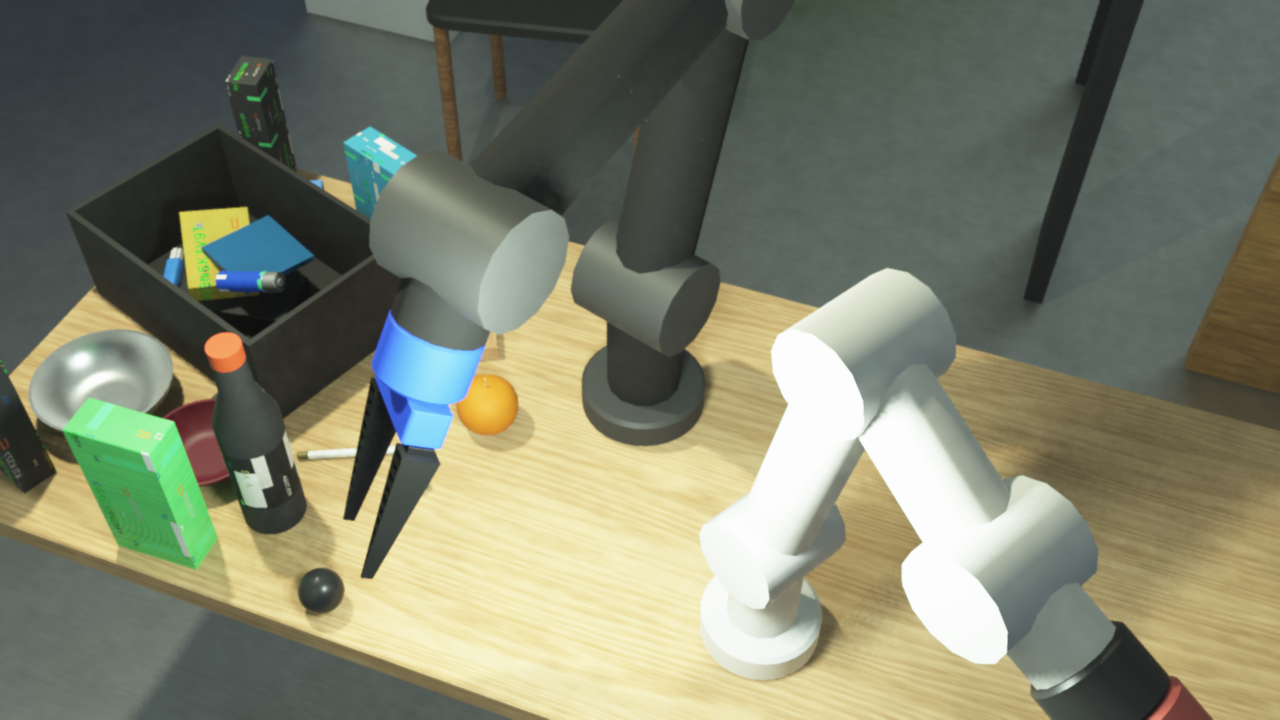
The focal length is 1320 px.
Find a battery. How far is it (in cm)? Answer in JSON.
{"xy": [250, 281], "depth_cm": 133.3}
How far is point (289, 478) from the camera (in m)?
1.220
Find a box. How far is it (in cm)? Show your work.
Location: (260, 108)
Endpoints: (235, 122), (283, 111)
Size in the image = √((283 - 235)² + (122 - 111)²) = 49 px
Actual size ≈ 5.5 cm
Depth = focal length × actual size / size in the image = 1320 × 5.5 / 49 = 148.2 cm
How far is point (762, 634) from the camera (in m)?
1.140
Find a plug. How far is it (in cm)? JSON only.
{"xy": [174, 266], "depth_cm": 143.1}
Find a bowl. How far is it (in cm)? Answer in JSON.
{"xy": [101, 375], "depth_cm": 138.0}
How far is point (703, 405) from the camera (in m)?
1.361
